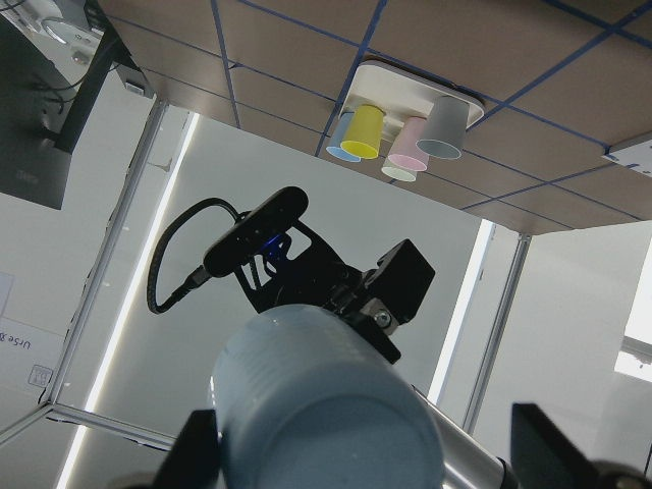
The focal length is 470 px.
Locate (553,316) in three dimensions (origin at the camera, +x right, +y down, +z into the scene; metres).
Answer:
(1.291, 0.411, 2.711)

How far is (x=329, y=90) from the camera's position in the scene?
91.1 centimetres

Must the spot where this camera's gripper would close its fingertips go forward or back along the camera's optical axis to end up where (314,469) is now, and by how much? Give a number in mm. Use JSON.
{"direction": "back", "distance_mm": 43}

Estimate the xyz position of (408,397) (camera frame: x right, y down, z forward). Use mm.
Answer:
(21, 40, 125)

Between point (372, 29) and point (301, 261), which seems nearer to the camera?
point (301, 261)

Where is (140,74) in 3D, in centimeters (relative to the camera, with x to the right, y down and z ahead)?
(-49.8, -45.0, 125.3)

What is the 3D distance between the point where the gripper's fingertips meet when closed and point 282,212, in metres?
0.187

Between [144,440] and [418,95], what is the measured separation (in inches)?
45.89

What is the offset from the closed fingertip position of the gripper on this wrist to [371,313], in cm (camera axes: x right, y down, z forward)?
(0.9, -2.5, 6.4)

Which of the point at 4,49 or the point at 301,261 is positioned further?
the point at 4,49

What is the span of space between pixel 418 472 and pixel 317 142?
1.193 meters

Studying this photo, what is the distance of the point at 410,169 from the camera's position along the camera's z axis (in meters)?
1.000

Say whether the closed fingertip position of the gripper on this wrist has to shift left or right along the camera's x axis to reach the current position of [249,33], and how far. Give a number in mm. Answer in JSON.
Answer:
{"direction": "left", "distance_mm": 143}

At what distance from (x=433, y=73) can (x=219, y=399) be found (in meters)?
0.681

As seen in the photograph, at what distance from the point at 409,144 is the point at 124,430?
3.607ft

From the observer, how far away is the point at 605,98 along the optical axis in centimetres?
63.6

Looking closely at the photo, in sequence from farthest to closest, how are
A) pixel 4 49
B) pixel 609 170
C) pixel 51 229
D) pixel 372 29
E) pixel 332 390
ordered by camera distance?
pixel 51 229 > pixel 4 49 > pixel 609 170 > pixel 372 29 > pixel 332 390

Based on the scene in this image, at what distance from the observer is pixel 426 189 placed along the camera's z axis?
4.540 ft

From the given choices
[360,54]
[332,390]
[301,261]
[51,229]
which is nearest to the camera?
[332,390]

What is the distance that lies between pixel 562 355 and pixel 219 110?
2394 mm

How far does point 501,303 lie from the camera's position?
1493 millimetres

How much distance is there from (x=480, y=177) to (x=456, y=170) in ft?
0.187

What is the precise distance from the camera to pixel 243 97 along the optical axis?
1.112m

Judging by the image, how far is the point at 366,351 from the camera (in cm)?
13.7

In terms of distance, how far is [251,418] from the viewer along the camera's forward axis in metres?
0.117

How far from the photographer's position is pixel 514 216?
1.348m

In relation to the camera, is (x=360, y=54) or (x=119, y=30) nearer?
(x=360, y=54)
